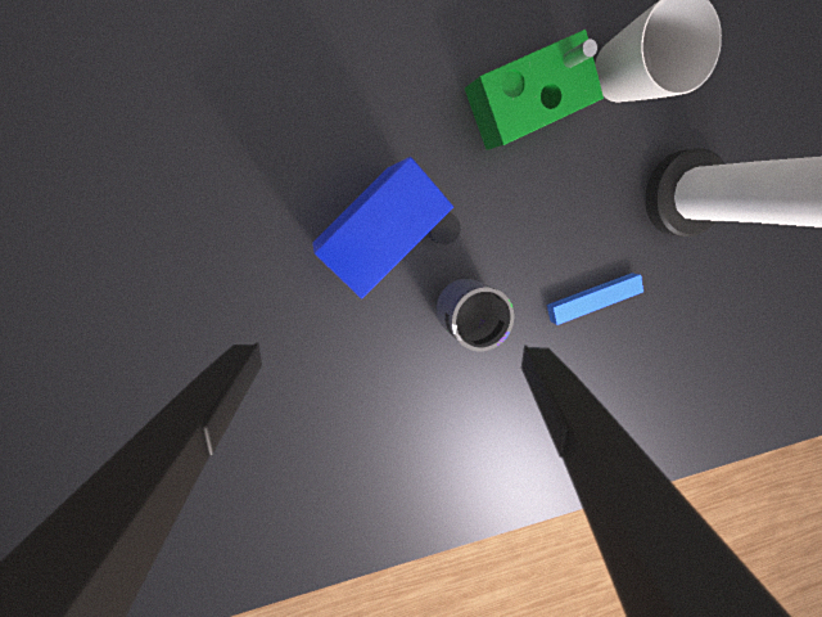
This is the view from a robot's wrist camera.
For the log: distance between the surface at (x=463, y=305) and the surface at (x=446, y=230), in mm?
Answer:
79
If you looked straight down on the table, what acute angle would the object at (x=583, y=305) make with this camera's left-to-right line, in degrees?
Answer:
17
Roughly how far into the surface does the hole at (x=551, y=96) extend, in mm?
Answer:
20
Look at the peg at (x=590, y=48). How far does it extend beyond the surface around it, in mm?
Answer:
29
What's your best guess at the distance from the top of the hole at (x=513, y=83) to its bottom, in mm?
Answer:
4
